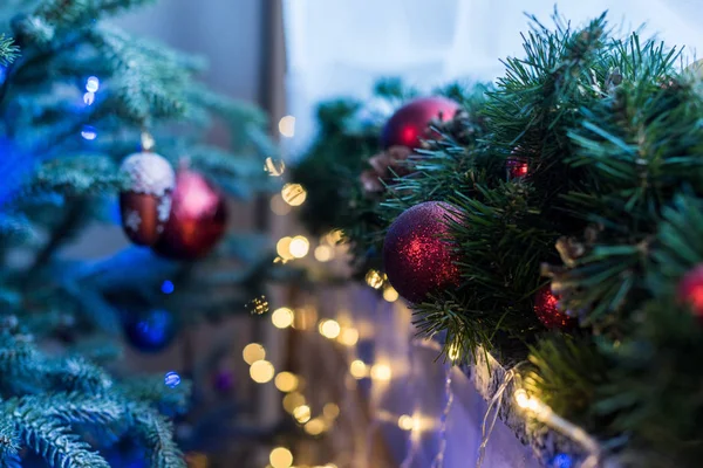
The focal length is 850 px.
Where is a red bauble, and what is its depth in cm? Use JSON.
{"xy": [421, 252], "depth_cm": 57.5}
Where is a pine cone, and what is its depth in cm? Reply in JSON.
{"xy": [384, 169], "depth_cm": 72.7}
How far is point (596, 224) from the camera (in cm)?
49.5
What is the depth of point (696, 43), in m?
0.596
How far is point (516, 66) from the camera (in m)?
0.577
